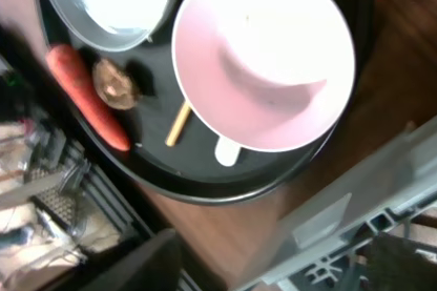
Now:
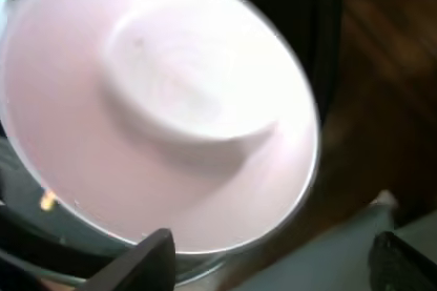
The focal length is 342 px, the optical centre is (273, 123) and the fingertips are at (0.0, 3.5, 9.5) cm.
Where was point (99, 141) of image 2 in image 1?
[217, 82]
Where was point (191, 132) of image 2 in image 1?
[271, 81]
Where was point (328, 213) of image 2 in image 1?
[369, 142]
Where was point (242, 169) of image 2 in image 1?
[308, 105]
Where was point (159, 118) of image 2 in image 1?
[251, 71]
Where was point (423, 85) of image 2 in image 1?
[433, 39]
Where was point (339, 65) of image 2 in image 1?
[374, 29]
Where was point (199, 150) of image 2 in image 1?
[277, 92]
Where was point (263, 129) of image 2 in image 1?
[320, 78]
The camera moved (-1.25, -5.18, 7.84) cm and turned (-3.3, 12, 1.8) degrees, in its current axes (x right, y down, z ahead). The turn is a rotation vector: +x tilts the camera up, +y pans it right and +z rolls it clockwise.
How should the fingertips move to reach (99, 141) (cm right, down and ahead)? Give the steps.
Match in image 1: (217, 82)
Lens distortion: small
Corrected for the turn = (217, 82) rotated by (3.3, -12, -1.8) degrees = (137, 62)
Shift in y = 62 - 141 = -79 px
Pixels from centre = 62 - 123 = -61 px
Depth = (focal length · move down - pixels from centre · move ahead) / shift = (342 · (-5.18) - (-61) · 7.84) / (-79) = (-1771.56 - (-478.24)) / (-79) = -1293.32 / (-79) = 16.4 cm
Right of the camera = (x - centre x) · depth / focal length = (99 - 273) · 16.4 / 342 = -8.3 cm
Down from the camera = (y - centre y) · depth / focal length = (141 - 123) · 16.4 / 342 = 0.9 cm
Offset = (right, down, depth) - fingertips = (-8.3, 0.9, 16.4) - (0.0, 3.5, 9.5) = (-8.3, -2.6, 6.9) cm
If I closed now, would that point be between the fingertips? no
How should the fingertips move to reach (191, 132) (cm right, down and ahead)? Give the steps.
Match in image 1: (271, 81)
Lens distortion: small
Corrected for the turn = (271, 81) rotated by (3.3, -12, -1.8) degrees = (196, 61)
Shift in y = 61 - 132 = -71 px
Pixels from centre = 61 - 123 = -62 px
Depth = (focal length · move down - pixels from centre · move ahead) / shift = (342 · (-5.18) - (-62) · 7.84) / (-71) = (-1771.56 - (-486.08)) / (-71) = -1285.48 / (-71) = 18.1 cm
Right of the camera = (x - centre x) · depth / focal length = (191 - 273) · 18.1 / 342 = -4.3 cm
Down from the camera = (y - centre y) · depth / focal length = (132 - 123) · 18.1 / 342 = 0.5 cm
Offset = (right, down, depth) - fingertips = (-4.3, 0.5, 18.1) - (0.0, 3.5, 9.5) = (-4.3, -3.0, 8.6) cm
If I closed now, would that point be between the fingertips? no
